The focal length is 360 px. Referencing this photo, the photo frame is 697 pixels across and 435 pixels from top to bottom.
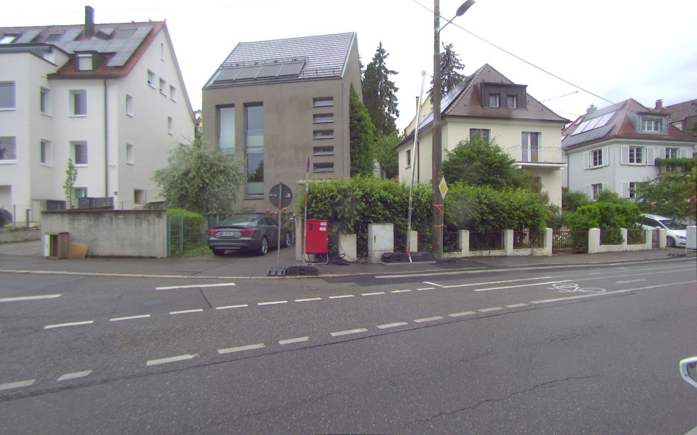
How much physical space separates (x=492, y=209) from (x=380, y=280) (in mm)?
8490

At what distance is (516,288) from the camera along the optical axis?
305 inches

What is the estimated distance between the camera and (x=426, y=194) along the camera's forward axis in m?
13.0

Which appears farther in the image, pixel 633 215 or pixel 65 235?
pixel 633 215

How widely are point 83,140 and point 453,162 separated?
22.3 m

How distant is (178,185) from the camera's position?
14.7 meters

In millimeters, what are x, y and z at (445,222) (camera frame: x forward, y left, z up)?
(13735, -3624, -97)

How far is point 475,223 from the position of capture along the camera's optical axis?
13963 mm

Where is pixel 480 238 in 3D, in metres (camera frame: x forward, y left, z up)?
(14.56, -5.25, -0.73)

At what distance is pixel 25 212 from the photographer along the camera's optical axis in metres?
20.4

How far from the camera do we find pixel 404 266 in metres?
10.4

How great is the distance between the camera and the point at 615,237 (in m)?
18.3

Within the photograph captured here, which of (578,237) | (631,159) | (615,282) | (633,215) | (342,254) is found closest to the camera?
(615,282)

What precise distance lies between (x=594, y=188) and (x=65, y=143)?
136ft

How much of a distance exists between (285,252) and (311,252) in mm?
1775

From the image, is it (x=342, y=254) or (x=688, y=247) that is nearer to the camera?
(x=342, y=254)

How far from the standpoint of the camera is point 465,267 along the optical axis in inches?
419

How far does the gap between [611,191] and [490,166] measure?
17.4 m

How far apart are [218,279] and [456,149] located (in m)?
15.7

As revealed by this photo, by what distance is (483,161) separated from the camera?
18483mm

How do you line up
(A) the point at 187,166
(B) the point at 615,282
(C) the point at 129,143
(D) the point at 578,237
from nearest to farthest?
(B) the point at 615,282
(A) the point at 187,166
(D) the point at 578,237
(C) the point at 129,143

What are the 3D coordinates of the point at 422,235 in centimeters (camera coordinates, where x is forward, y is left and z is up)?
(1343, -268, -55)
